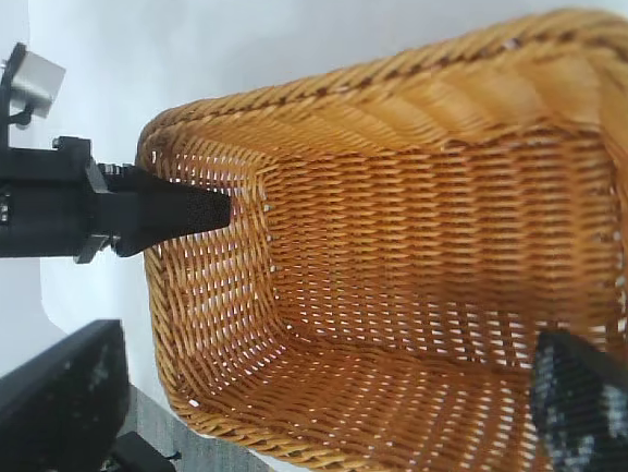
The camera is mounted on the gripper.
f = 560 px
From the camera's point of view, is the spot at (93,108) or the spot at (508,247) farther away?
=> spot at (93,108)
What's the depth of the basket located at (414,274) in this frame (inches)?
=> 13.3
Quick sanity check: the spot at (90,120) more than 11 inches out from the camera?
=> yes
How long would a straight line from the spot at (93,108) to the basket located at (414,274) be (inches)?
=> 16.0
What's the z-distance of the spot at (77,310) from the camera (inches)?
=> 25.9
